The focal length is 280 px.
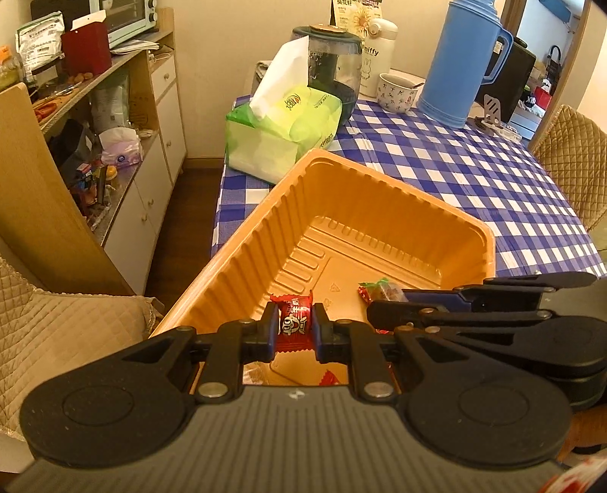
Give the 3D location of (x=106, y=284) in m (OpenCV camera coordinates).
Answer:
(-0.563, 0.131, 0.693)

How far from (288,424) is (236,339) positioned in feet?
0.136

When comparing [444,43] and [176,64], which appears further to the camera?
[176,64]

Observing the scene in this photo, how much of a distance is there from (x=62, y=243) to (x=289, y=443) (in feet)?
2.544

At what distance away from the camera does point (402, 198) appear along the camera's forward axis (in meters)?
0.264

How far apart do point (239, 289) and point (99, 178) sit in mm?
628

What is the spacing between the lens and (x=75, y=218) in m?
0.490

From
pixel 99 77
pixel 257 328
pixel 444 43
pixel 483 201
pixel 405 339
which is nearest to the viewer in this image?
pixel 405 339

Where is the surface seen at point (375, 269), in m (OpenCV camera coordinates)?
(0.080, 0.030, 0.275)

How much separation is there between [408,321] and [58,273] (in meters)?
0.927

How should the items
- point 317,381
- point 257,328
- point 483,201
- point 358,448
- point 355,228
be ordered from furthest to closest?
1. point 483,201
2. point 355,228
3. point 317,381
4. point 257,328
5. point 358,448

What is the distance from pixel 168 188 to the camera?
1.135 m

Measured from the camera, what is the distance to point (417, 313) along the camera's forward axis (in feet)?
0.456

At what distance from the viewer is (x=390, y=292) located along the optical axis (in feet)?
0.584

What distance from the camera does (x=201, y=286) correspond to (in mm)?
177

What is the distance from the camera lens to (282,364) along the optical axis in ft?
0.691

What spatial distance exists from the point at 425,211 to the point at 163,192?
3.534 ft

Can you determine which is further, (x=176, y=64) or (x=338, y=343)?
(x=176, y=64)

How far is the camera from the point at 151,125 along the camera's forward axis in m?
0.913

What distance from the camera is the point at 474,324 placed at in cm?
10.4

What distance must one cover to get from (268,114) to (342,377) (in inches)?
10.53

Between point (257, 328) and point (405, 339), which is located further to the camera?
point (257, 328)

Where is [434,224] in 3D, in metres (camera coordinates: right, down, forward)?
(0.140, -0.015, 0.261)
